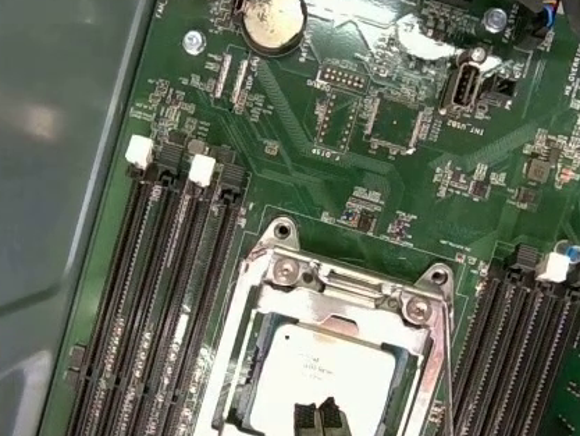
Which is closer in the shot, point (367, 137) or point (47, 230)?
point (47, 230)

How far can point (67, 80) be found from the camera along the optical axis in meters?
0.146

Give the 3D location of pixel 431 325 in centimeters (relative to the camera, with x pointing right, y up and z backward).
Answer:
(4.8, -3.6, -18.4)

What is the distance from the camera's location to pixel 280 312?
0.184 metres

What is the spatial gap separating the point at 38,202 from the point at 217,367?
8.2cm

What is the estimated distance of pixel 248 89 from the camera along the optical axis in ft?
0.616

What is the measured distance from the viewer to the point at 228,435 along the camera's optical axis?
18.5 centimetres

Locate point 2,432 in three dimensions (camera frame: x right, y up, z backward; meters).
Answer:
(-0.094, -0.070, -0.177)

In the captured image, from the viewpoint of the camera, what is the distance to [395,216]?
0.620 ft

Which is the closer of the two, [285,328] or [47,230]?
[47,230]

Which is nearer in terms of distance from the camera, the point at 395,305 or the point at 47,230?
the point at 47,230

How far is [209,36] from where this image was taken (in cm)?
18.8

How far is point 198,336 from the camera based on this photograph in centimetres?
18.9

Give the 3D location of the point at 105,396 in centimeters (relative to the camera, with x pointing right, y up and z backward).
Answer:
(-6.5, -6.2, -18.9)

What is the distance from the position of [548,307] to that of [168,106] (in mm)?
145

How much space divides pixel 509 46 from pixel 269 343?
129 millimetres

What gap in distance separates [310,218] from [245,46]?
62 mm

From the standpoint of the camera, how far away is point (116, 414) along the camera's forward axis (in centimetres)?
19.0

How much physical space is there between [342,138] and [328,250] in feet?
0.125

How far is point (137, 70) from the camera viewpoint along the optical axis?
0.190m

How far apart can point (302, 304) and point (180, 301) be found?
0.042m
